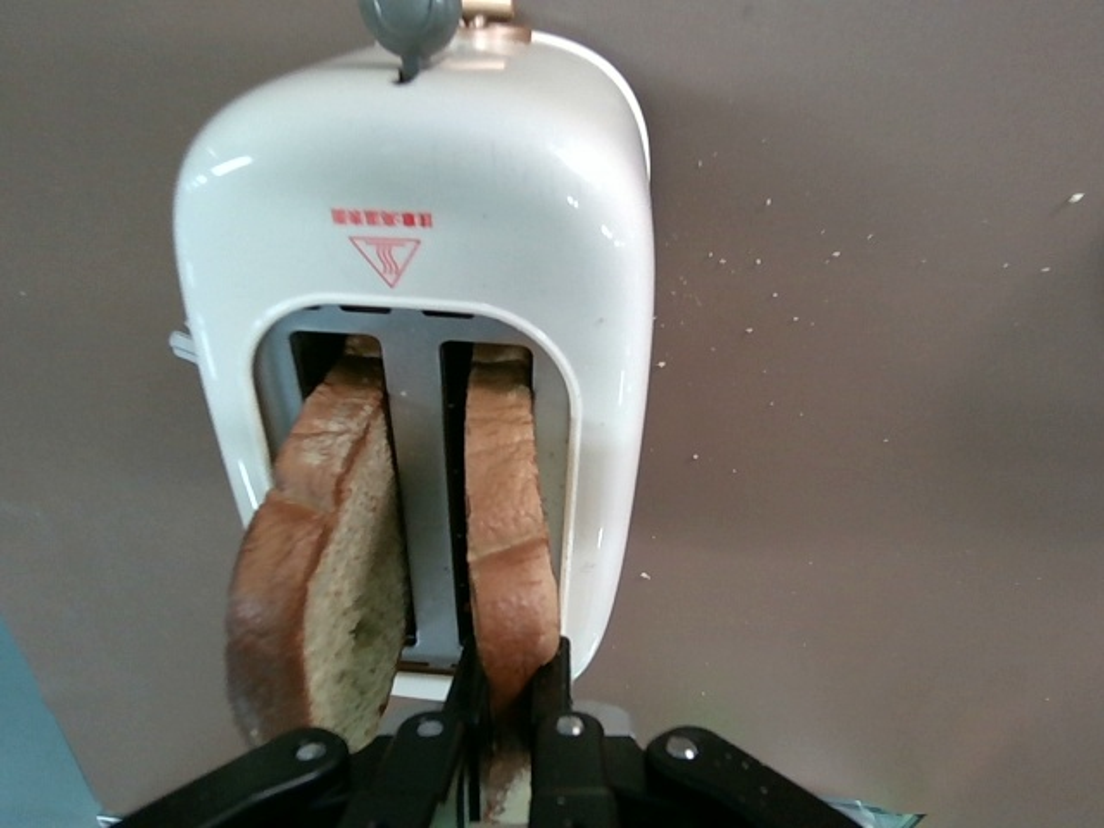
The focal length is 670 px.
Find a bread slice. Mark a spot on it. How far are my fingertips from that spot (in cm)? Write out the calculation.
Where the fingertips would meet: at (516, 673), depth ≈ 16.4 cm
Bread slice: at (514, 599), depth ≈ 13.9 cm
Ahead = object depth - fingertip depth = 13.9 - 16.4 = -2.5 cm
Right of the fingertips ≈ 0.1 cm
Down from the fingertips ≈ -2.5 cm
Straight-line distance = sqrt(ahead^2 + right^2 + down^2) = sqrt((-2.5)^2 + 0.1^2 + (-2.5)^2) = 3.5 cm
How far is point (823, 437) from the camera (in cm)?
37.6
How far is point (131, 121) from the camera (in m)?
0.30
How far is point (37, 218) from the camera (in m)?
0.33
